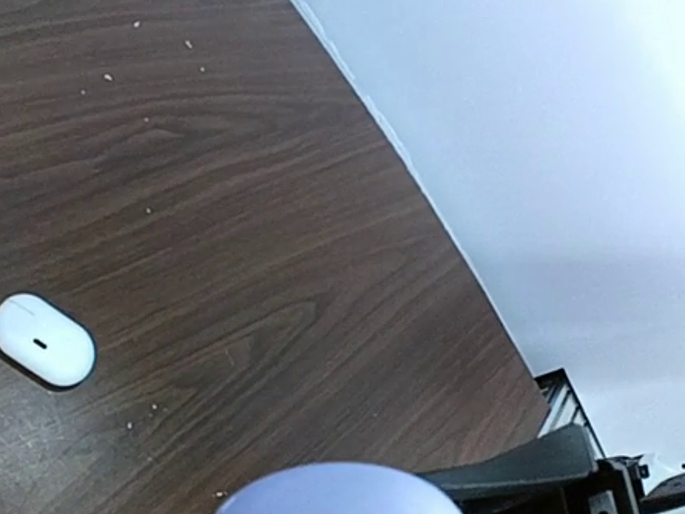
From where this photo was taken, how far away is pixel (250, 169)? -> 46.5cm
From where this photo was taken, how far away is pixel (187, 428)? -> 32.2cm
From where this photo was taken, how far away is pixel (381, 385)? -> 45.0cm
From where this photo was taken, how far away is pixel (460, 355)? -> 54.1cm
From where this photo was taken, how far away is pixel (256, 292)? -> 41.0cm
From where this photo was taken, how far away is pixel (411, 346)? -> 49.6cm
